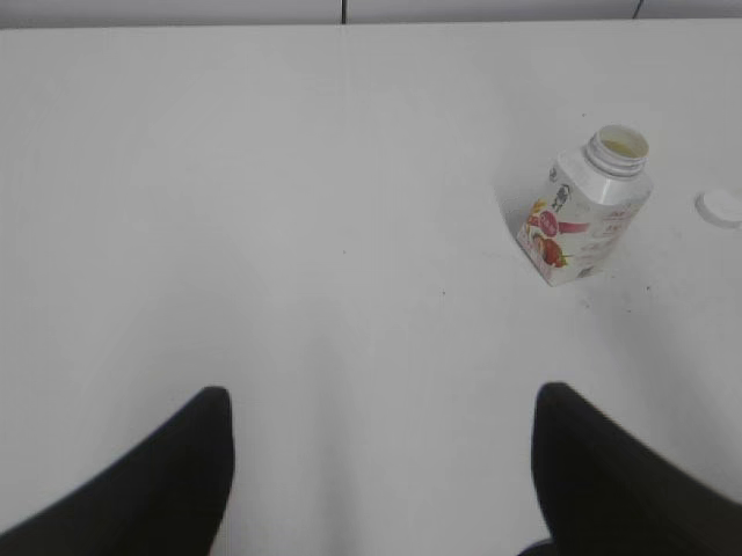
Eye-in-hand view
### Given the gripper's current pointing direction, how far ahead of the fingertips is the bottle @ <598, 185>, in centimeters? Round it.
24 centimeters.

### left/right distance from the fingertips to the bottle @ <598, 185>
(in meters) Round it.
Right by 0.13 meters.

